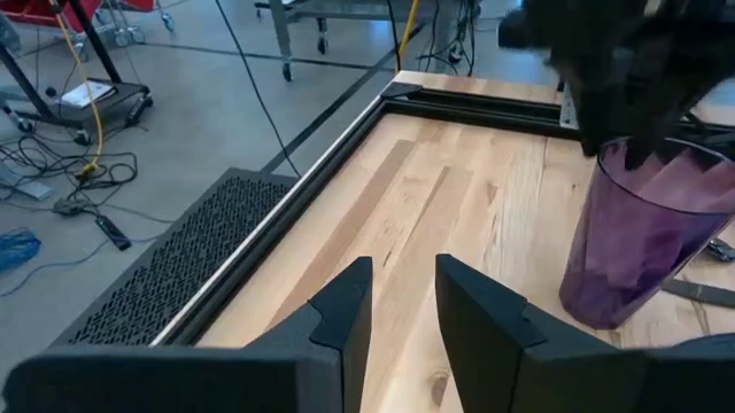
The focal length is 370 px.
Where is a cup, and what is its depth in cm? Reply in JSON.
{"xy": [659, 207], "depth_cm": 23.0}
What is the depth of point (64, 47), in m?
3.205
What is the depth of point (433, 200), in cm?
48.5
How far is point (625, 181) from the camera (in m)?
0.299
